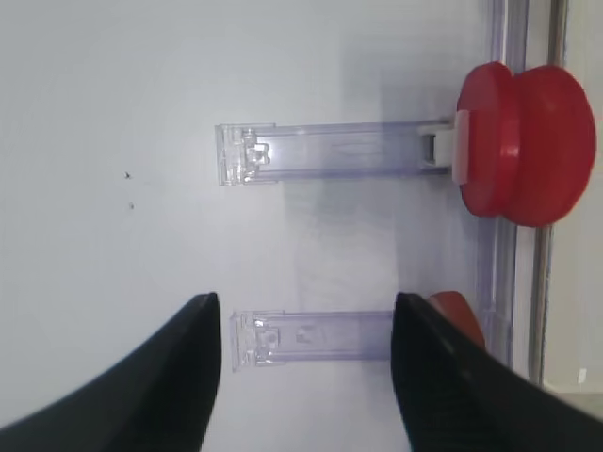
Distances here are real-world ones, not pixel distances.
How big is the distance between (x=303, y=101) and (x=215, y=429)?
0.787 feet

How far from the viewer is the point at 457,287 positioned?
1.013 ft

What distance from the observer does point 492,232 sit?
0.987 feet

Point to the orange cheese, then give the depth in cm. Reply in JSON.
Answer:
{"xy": [458, 314], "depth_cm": 24.2}

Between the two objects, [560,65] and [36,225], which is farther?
[36,225]

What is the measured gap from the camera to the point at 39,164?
0.31 meters

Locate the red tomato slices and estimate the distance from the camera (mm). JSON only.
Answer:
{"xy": [523, 142], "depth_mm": 220}

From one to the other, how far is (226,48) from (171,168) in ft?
0.28

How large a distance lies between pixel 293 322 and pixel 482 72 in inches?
7.71

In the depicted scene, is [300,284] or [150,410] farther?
[300,284]

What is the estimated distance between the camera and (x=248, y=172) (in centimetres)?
30.2

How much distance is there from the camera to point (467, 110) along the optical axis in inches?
9.73

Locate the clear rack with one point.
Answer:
(311, 336)

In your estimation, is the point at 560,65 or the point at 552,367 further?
the point at 552,367

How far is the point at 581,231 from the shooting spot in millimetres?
299

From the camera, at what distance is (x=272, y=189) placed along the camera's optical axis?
0.30m

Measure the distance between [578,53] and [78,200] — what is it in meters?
0.33

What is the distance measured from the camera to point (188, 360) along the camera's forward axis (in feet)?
0.30

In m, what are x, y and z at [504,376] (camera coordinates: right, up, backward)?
(0.034, -0.029, -0.079)

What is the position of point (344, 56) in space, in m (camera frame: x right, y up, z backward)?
(0.026, 0.092, -0.287)
